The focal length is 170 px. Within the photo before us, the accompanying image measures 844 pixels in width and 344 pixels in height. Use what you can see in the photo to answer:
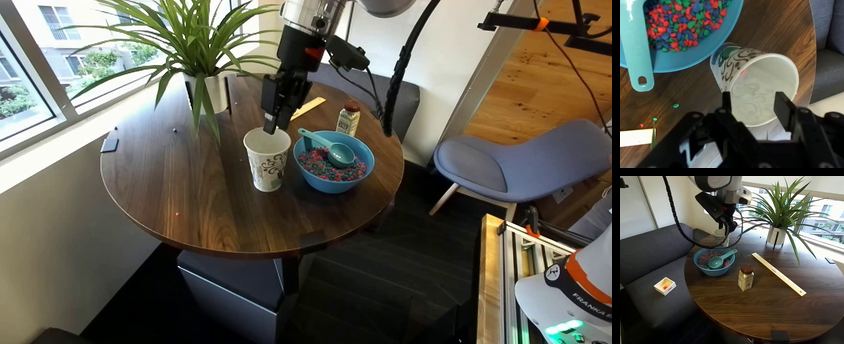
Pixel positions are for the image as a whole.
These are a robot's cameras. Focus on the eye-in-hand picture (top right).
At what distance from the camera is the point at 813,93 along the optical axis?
1127 millimetres

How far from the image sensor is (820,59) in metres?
1.142

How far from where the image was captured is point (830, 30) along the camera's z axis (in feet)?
3.890

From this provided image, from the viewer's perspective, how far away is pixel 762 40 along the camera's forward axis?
29.3 cm

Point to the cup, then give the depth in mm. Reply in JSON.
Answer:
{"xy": [757, 81], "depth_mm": 251}

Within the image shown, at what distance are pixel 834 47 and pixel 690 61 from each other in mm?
1261

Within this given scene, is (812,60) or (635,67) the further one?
(812,60)

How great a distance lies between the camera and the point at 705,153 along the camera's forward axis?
36.8cm

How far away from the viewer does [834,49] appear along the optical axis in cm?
121.2

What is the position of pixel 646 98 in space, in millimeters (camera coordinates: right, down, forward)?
(-133, 23, 260)

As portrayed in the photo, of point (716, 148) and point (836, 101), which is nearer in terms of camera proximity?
point (716, 148)

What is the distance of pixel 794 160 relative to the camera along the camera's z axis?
8.4 centimetres

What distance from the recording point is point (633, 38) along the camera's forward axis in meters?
0.156

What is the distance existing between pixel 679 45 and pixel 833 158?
0.600ft

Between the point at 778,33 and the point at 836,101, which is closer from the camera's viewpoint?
the point at 778,33

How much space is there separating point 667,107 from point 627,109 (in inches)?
2.36

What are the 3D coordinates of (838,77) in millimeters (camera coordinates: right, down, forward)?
(680, -40, 1146)

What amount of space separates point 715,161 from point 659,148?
1.108 feet
